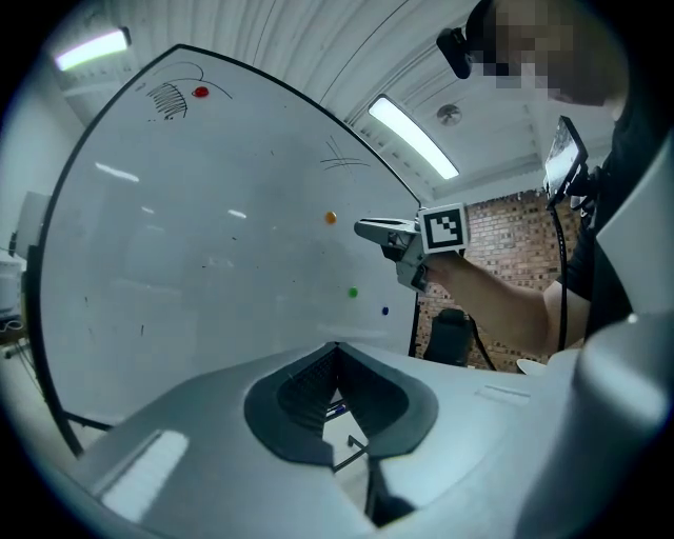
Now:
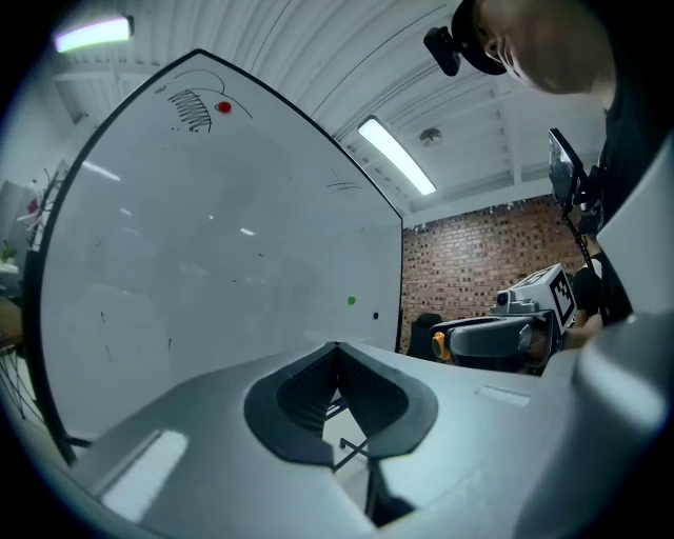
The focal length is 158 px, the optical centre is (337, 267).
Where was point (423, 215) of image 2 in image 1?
[446, 202]
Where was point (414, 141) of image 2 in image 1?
[431, 120]
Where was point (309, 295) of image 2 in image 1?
[298, 286]
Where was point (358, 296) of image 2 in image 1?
[362, 288]
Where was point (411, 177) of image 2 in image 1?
[430, 160]
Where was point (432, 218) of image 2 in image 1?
[456, 205]
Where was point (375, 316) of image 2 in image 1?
[384, 311]
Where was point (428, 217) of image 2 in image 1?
[451, 204]
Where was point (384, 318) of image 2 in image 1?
[396, 314]
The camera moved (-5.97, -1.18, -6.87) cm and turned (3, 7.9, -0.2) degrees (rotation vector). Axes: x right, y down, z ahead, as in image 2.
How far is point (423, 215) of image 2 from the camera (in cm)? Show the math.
Same point in image 1: (446, 202)
Lens distortion: too large to triangulate
Depth by eye ≈ 237.5 cm
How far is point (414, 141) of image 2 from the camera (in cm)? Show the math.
Same point in image 1: (431, 120)
Lens distortion: too large to triangulate
Depth by eye ≈ 141.2 cm
